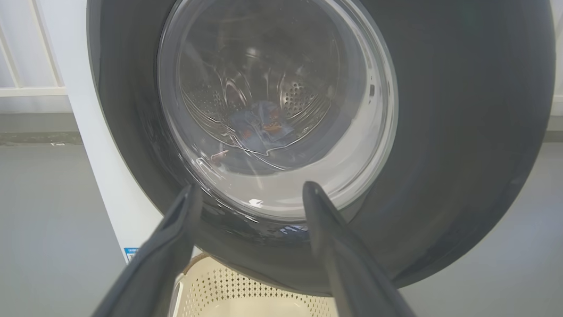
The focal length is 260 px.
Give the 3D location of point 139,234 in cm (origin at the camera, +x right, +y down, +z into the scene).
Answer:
(-27.9, 15.1, 49.2)

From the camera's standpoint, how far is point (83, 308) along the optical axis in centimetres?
51.5

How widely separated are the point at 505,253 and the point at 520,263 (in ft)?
0.125

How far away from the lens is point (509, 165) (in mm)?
206

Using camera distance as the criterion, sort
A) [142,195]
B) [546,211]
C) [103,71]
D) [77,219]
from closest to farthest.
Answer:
[103,71] → [142,195] → [77,219] → [546,211]

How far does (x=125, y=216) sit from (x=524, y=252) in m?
1.028

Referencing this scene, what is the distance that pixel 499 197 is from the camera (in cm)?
21.7

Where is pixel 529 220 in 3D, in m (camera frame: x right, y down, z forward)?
(0.810, 0.204, 0.881)

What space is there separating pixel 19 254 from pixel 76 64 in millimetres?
597

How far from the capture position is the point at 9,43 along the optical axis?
800 mm

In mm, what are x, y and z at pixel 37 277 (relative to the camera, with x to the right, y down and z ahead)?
(-572, 283, 553)

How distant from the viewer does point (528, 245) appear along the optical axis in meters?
0.778

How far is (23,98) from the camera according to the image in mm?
959

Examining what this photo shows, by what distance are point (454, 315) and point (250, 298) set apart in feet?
1.442

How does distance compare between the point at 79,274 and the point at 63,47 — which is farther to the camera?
the point at 79,274

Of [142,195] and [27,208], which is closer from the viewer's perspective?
[142,195]

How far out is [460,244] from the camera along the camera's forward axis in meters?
0.247

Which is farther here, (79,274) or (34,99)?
(34,99)

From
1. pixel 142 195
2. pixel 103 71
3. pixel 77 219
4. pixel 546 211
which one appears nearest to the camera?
pixel 103 71

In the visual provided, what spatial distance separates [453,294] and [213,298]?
546 millimetres

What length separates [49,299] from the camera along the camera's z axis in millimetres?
520

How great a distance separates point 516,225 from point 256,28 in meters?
1.002

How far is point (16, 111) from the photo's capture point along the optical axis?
985 mm
